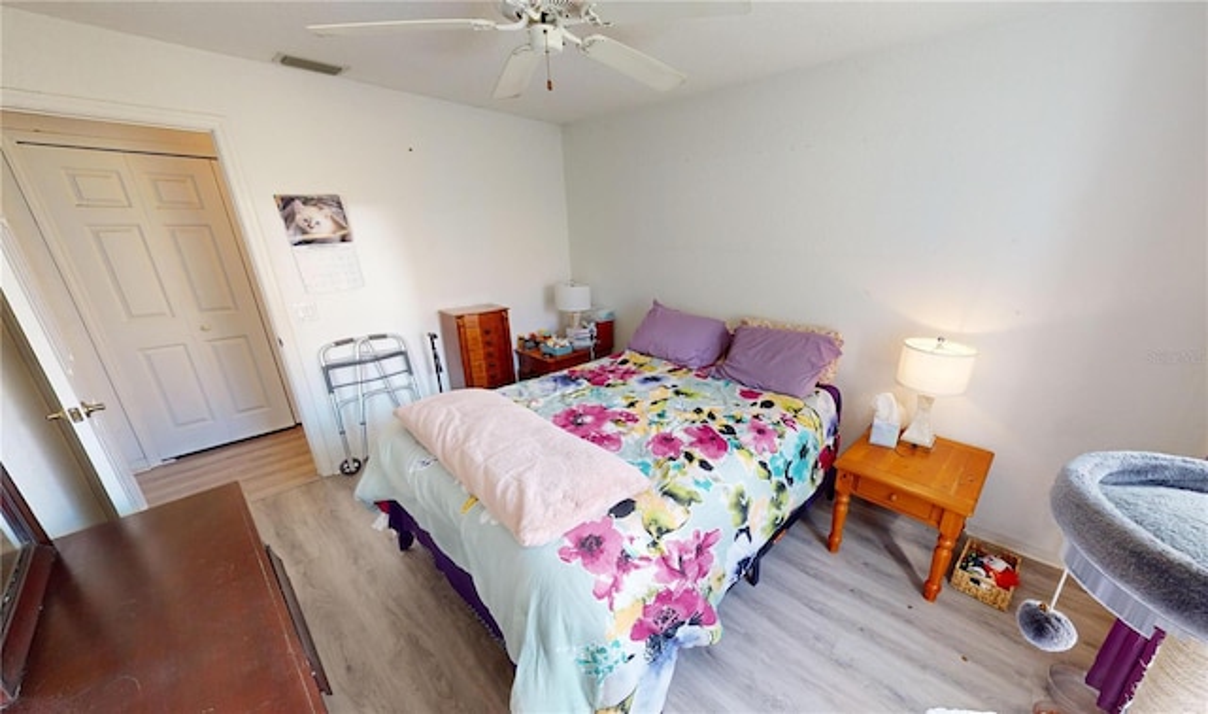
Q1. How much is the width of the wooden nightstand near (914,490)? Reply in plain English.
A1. roughly 0.57 m

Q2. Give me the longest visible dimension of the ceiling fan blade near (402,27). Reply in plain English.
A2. Somewhere around 0.56 m.

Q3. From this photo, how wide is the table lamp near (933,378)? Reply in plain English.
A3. Best guess: 0.27 m.

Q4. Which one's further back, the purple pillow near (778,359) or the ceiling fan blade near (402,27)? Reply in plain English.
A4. The purple pillow, by depth.

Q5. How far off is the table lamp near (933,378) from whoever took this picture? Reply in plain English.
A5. It's about 1.92 m away.

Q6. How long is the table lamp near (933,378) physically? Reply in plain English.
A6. It comes to about 0.41 m.

